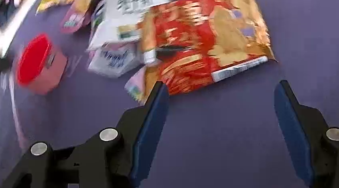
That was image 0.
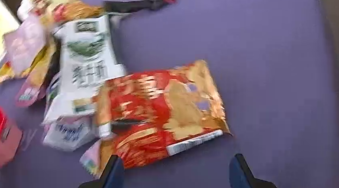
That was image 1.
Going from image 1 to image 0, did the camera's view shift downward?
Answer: yes
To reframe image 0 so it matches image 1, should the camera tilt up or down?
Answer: up
